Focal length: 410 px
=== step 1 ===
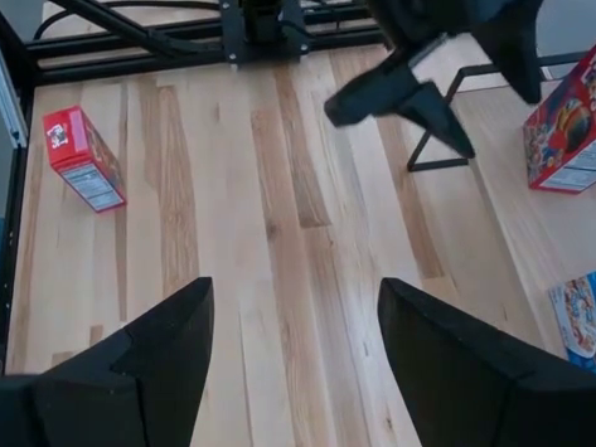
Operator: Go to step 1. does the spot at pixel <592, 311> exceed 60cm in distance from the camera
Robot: no
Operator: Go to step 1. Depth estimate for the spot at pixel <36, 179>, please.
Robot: 53.1cm
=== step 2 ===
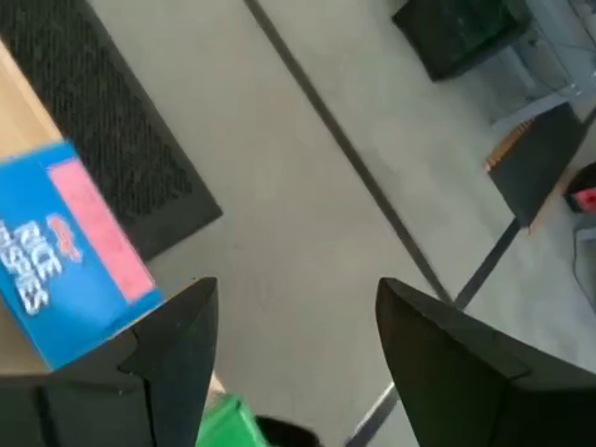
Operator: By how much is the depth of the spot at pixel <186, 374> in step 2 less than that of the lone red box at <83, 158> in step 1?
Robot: 33.9cm
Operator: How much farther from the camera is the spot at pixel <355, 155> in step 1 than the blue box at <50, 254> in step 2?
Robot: 44.4cm
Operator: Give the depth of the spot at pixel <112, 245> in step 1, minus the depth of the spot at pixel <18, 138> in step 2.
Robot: 26.7cm
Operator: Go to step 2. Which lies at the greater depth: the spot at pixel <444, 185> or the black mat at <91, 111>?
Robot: the spot at pixel <444, 185>
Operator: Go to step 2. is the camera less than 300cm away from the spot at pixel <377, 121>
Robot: yes
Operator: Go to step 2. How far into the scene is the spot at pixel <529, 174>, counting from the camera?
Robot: 262.1cm
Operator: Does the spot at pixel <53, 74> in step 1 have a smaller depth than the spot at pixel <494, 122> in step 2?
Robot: yes
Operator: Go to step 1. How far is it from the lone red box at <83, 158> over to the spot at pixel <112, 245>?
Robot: 13.0cm
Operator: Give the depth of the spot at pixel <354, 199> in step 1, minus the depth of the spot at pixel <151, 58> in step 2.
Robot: -87.4cm
